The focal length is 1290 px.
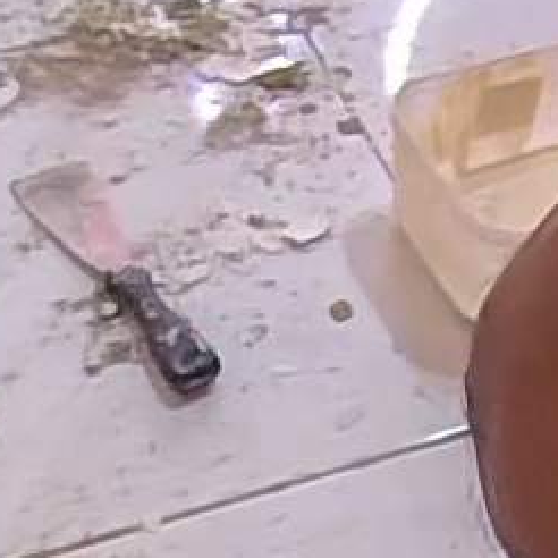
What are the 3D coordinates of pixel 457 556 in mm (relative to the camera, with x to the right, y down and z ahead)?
(89, 138, 634)

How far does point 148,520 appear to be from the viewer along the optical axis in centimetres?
64.5

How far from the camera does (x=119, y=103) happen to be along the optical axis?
87.4 centimetres

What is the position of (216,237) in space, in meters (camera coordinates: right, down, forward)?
(-0.038, -0.025, 0.784)

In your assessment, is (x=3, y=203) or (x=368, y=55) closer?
(x=3, y=203)

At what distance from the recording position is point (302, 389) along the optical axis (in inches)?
27.79

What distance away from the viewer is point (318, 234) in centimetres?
78.7

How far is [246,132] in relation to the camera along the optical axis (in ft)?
2.802

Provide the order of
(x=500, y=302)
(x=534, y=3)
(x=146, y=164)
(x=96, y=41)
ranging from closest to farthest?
(x=500, y=302)
(x=146, y=164)
(x=96, y=41)
(x=534, y=3)

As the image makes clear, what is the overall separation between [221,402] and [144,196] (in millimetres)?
168

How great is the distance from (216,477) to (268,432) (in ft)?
0.129

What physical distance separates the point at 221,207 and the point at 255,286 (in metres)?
0.067

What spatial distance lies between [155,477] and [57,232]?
0.626 feet

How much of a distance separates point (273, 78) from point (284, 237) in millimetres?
153

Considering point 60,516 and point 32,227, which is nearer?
point 60,516

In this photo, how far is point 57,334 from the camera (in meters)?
0.732

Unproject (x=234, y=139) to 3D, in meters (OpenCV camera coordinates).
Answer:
(-0.029, -0.091, 0.850)

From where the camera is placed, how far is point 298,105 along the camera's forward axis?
2.852 ft

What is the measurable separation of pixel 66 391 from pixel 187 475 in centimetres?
9.0

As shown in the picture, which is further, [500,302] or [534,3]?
[534,3]

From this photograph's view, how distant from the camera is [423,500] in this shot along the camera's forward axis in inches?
25.86

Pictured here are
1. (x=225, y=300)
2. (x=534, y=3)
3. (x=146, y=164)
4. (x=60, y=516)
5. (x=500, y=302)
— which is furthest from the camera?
(x=534, y=3)

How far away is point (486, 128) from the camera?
799mm
